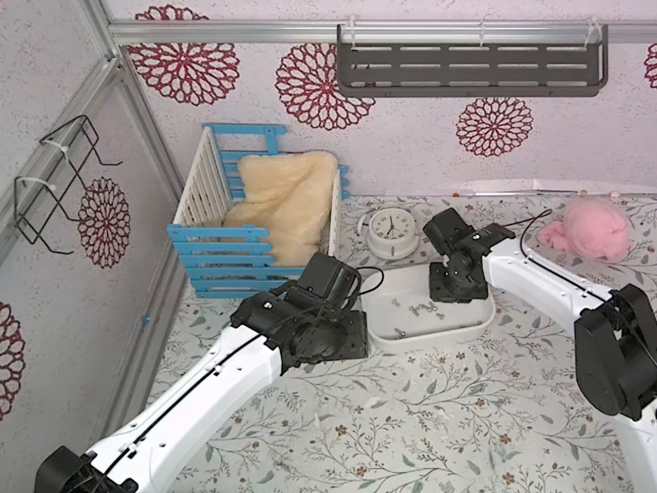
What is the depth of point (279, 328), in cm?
54.4
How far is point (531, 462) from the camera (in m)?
0.86
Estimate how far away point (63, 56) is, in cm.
85.7
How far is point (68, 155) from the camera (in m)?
0.81
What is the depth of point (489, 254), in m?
0.71
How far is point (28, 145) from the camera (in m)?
0.77
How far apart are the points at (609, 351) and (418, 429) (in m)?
0.43
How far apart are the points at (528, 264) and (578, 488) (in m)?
0.41
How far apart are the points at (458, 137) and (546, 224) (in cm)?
28.2
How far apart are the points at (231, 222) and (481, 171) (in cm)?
59.1
